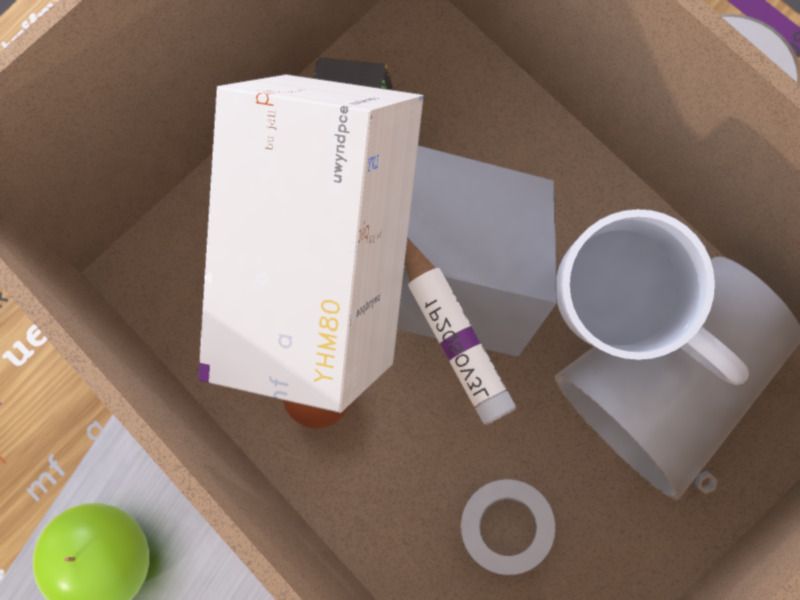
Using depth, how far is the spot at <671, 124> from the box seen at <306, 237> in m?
Just about 0.23 metres.

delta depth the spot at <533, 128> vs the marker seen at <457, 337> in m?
by 0.17 metres

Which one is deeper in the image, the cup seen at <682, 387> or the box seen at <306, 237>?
The cup, it's more distant.

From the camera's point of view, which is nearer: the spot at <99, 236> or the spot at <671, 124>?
The spot at <671, 124> is nearer the lens.

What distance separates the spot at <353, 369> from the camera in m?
Somewhere near 0.51 metres.

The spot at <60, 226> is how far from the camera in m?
Looks like 0.67 metres.

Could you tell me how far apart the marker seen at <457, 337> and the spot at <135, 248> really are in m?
Looks like 0.27 metres.

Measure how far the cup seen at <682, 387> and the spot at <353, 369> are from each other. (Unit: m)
0.19 metres

